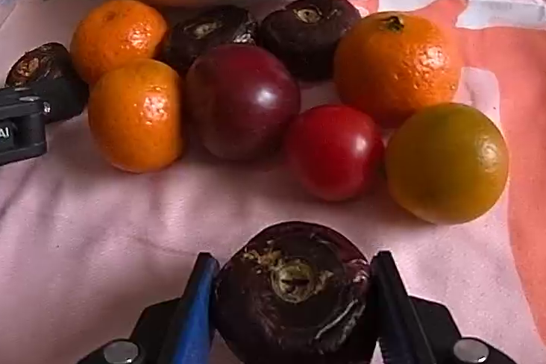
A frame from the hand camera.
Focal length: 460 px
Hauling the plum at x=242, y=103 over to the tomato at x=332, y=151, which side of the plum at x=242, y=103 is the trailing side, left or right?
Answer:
left
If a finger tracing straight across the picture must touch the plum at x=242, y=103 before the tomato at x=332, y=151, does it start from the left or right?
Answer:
left
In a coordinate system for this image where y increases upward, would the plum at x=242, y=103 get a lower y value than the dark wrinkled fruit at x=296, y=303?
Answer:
no
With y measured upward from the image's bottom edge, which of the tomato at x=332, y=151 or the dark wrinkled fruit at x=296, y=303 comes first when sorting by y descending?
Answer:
the tomato
